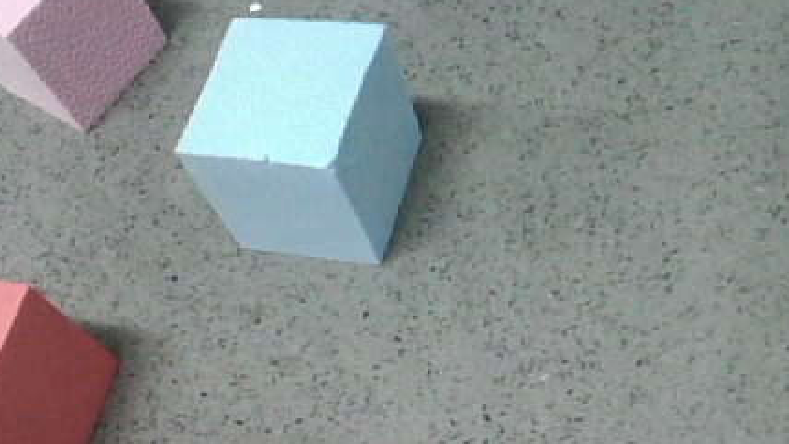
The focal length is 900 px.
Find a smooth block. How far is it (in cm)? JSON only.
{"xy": [301, 136], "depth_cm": 28.9}
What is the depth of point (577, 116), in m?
0.341
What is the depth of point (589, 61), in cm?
35.1
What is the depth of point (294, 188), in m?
0.299
